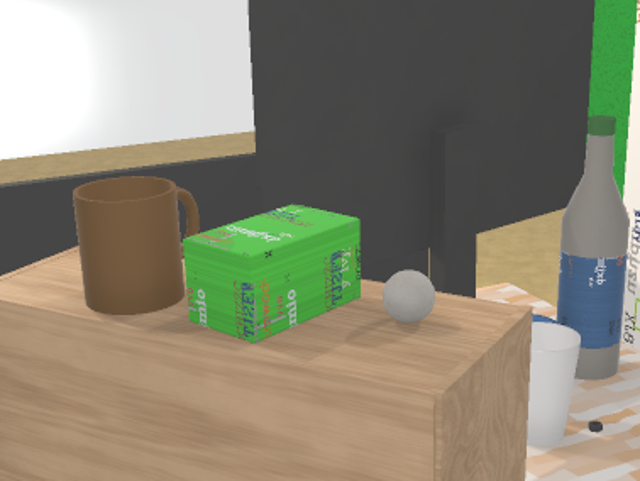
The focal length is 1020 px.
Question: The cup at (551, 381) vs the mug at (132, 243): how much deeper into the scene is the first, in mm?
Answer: Approximately 217 millimeters

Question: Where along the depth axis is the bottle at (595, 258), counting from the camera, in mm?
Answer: Approximately 1130 millimeters

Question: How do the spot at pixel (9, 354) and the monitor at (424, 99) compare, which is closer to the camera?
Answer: The spot at pixel (9, 354)

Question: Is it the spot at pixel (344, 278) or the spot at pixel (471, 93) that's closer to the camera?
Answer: The spot at pixel (344, 278)

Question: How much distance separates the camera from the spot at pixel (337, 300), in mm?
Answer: Approximately 798 millimeters

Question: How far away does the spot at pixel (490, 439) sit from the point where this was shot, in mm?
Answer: Approximately 742 millimeters

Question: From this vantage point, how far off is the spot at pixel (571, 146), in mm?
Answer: Approximately 1355 millimeters

